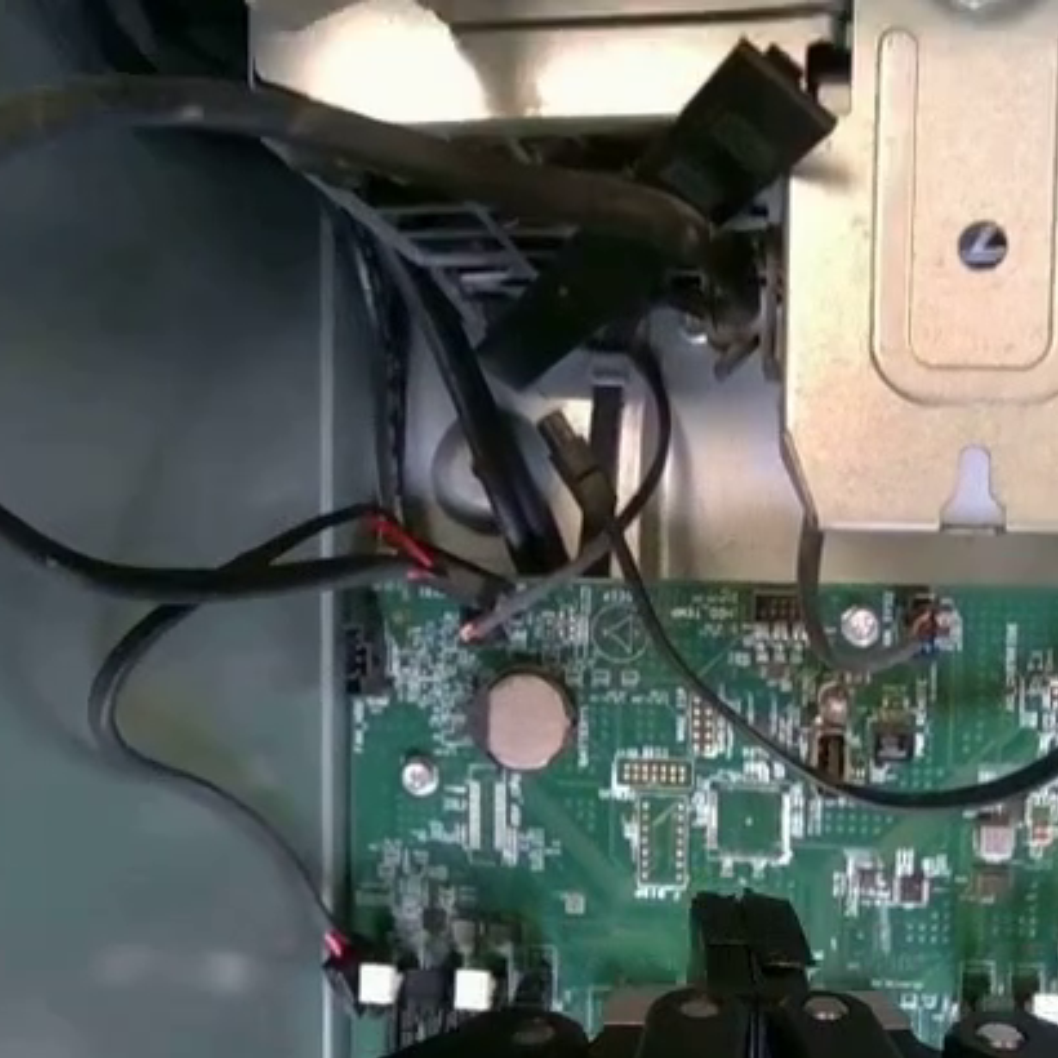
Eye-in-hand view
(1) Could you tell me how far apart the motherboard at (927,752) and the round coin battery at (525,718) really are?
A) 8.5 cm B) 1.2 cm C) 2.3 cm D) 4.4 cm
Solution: A) 8.5 cm
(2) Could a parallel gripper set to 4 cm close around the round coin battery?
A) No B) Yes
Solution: B) Yes
